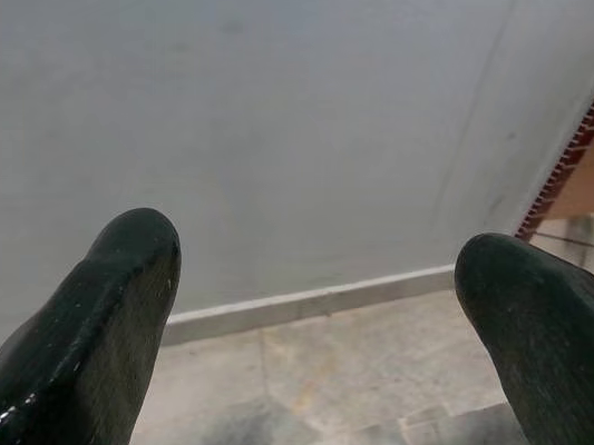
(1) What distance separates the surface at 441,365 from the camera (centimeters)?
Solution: about 103.6 centimetres
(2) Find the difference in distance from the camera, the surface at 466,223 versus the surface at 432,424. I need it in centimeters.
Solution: about 15.8 centimetres
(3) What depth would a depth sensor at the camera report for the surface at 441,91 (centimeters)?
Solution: about 82.3 centimetres
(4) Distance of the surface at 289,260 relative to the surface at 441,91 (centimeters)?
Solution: about 44.3 centimetres
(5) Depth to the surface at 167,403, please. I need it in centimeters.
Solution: about 87.9 centimetres
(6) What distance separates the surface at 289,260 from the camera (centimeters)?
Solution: about 95.0 centimetres
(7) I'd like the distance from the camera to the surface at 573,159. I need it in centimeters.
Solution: about 103.0 centimetres
